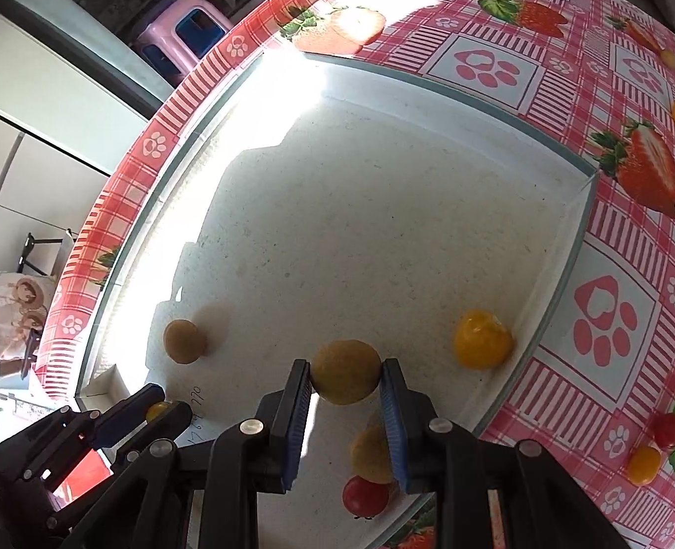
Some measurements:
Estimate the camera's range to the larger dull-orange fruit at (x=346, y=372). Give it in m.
0.109 m.
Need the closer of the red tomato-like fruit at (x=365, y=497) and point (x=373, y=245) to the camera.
The red tomato-like fruit at (x=365, y=497).
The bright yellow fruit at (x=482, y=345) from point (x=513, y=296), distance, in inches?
1.4 in.
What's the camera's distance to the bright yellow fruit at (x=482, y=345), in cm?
10.6 cm.
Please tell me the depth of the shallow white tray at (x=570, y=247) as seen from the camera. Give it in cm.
9.7 cm.
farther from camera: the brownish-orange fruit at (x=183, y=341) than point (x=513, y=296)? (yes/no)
Yes.
